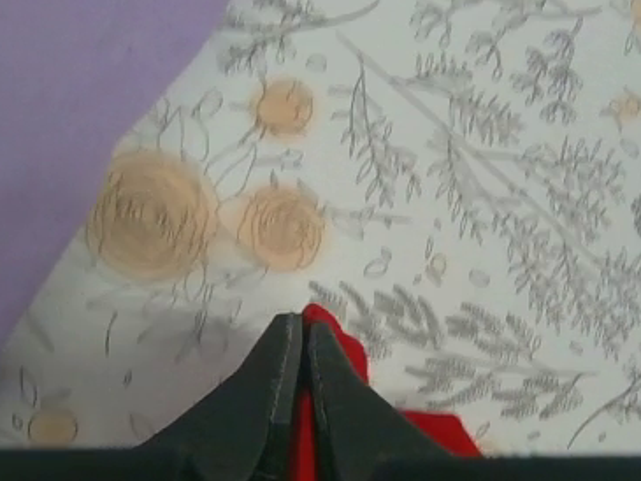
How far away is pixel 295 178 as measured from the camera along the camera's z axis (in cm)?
22.1

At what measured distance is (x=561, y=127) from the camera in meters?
0.262

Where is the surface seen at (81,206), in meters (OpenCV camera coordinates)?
(-0.062, -0.009, 0.177)

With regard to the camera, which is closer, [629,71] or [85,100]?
[85,100]

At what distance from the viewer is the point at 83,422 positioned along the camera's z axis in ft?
0.618

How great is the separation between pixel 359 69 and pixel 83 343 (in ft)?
0.411

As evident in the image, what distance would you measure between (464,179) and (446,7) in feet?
0.209

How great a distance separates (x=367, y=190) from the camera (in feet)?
0.753

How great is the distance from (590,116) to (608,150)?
0.015 meters

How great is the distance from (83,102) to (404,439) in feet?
0.442

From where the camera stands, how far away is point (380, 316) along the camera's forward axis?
0.737ft

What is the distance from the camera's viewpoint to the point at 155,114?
20.7 cm

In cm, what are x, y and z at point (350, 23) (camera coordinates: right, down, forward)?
(1.0, -7.4, 23.6)

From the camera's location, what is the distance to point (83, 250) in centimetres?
19.5

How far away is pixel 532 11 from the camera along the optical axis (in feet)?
0.869

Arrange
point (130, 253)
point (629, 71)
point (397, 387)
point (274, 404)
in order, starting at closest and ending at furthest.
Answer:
point (274, 404) < point (130, 253) < point (397, 387) < point (629, 71)

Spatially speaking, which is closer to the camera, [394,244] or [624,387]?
[394,244]

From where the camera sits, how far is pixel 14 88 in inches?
6.86

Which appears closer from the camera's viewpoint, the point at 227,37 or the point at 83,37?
the point at 83,37

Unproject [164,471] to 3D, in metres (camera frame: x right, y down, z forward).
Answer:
(-0.008, 0.011, 0.033)

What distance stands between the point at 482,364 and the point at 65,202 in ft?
0.474

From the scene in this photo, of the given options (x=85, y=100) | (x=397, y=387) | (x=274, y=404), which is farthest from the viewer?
(x=397, y=387)
